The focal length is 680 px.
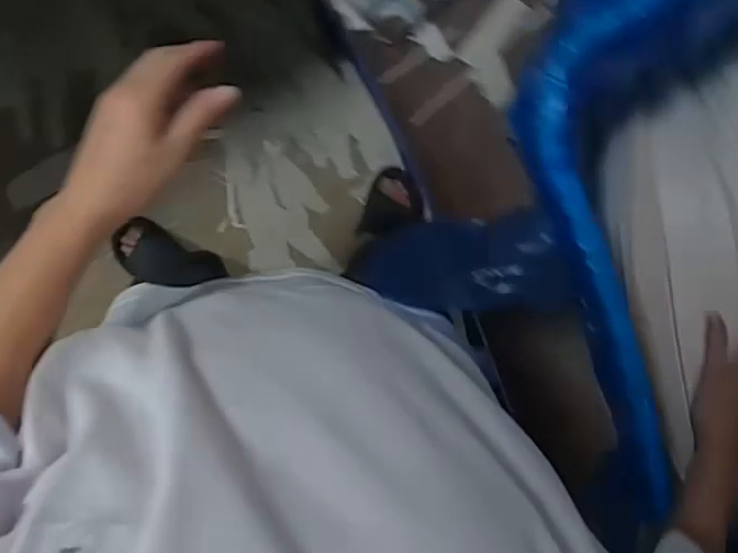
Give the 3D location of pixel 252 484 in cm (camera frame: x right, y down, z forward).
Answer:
(-3.9, 7.6, 23.4)

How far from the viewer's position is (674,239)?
1.993ft

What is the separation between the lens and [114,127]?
0.395m

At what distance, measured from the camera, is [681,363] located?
1.985ft

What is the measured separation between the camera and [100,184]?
392 millimetres

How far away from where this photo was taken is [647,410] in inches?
21.03

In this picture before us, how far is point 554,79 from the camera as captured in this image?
457 millimetres

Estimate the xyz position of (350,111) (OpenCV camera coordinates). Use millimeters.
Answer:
(-30, -321, 1301)

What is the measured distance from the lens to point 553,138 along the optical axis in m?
0.471

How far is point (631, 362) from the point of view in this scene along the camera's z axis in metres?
0.516

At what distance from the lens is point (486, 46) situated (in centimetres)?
78.2
